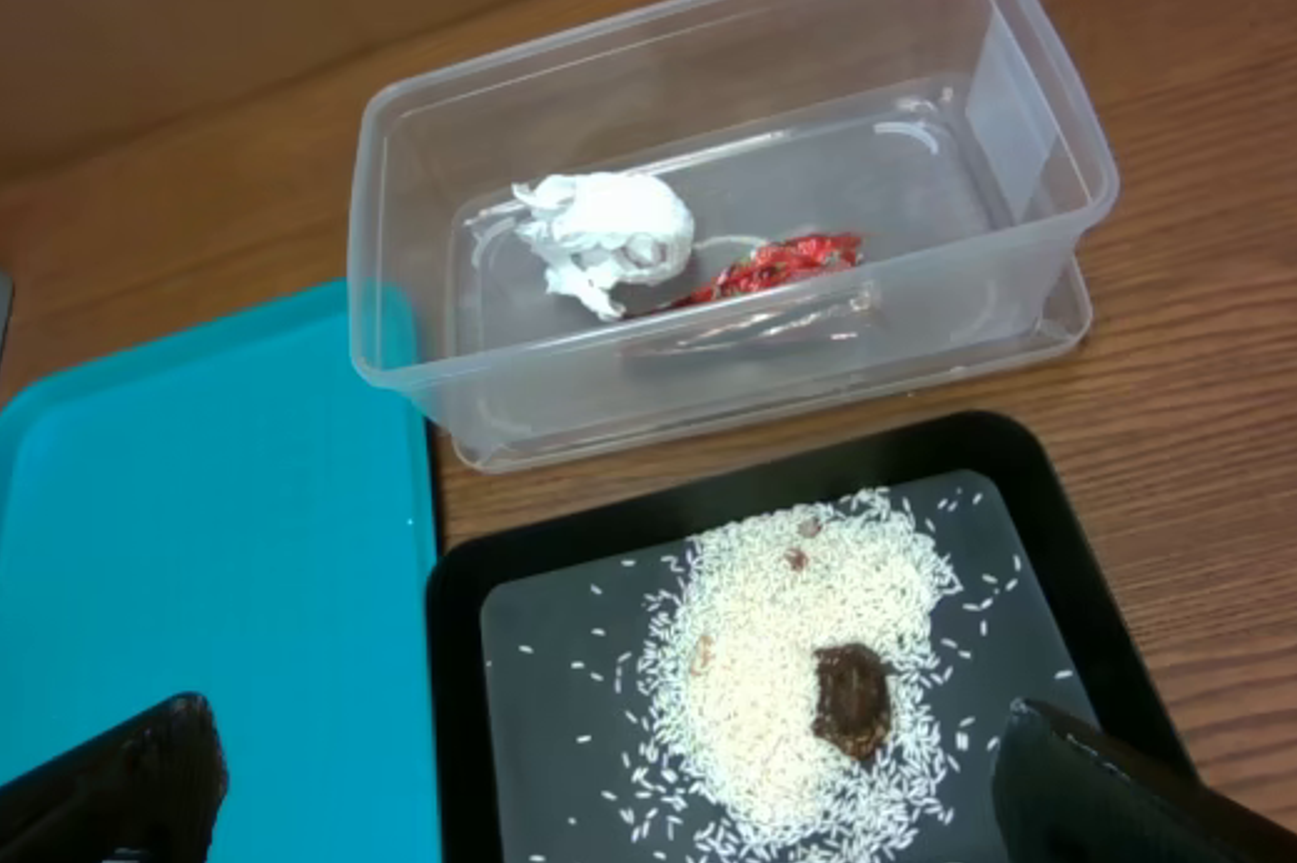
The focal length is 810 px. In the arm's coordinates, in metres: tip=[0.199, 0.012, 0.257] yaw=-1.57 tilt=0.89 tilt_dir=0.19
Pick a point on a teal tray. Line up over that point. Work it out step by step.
Teal tray: pixel (198, 537)
Where the gripper would land: (754, 798)
Error right in the image ~ -0.305 m
Error up in the image ~ 0.136 m
Image right, in the arm's axes = (cos(yaw), sin(yaw)) = (cos(-1.57), sin(-1.57)) = (0.001, -1.000)
Image up, in the arm's axes = (-sin(yaw), cos(yaw)) = (1.000, 0.001)
Move = error right * image right + error up * image up = -0.305 * (0.001, -1.000) + 0.136 * (1.000, 0.001) = (0.136, 0.305) m
Target = tip + move = (0.199, 0.012) + (0.136, 0.305) = (0.335, 0.317) m
Length of the move = sqrt(0.136**2 + 0.305**2) = 0.334 m
Lined up to begin with (within 0.02 m)? 0.334 >= 0.02, so no
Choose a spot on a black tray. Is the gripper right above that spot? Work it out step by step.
Black tray: pixel (973, 442)
Where the gripper would land: (754, 798)
Error right in the image ~ 0.106 m
Error up in the image ~ 0.143 m
Image right, in the arm's axes = (cos(yaw), sin(yaw)) = (cos(-1.57), sin(-1.57)) = (0.001, -1.000)
Image up, in the arm's axes = (-sin(yaw), cos(yaw)) = (1.000, 0.001)
Move = error right * image right + error up * image up = 0.106 * (0.001, -1.000) + 0.143 * (1.000, 0.001) = (0.143, -0.106) m
Target = tip + move = (0.199, 0.012) + (0.143, -0.106) = (0.342, -0.094) m
Length of the move = sqrt(0.143**2 + (-0.106)**2) = 0.178 m
Lined up (within 0.02 m)? 0.178 >= 0.02, so no
